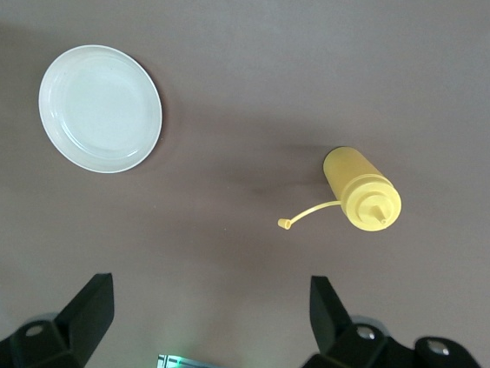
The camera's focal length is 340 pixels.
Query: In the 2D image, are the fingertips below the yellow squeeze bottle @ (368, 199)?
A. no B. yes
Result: B
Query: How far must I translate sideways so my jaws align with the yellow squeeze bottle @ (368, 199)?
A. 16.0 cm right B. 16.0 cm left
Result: A
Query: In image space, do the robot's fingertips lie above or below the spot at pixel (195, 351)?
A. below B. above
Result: B
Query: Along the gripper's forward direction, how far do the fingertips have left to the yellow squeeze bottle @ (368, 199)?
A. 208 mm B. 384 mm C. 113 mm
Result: A
